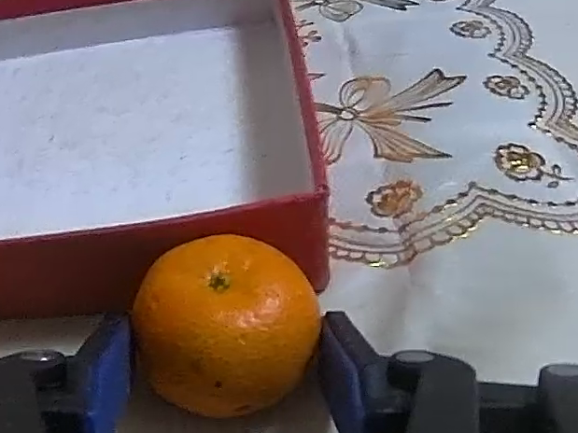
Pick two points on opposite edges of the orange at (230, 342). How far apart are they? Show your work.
Actual size ≈ 3.8 cm
Endpoints: (212, 236), (244, 417)
Size in pixels = √((244 − 212)² + (417 − 236)²) = 184 px
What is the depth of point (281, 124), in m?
0.26
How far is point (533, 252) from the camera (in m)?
0.19
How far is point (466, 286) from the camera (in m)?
0.18
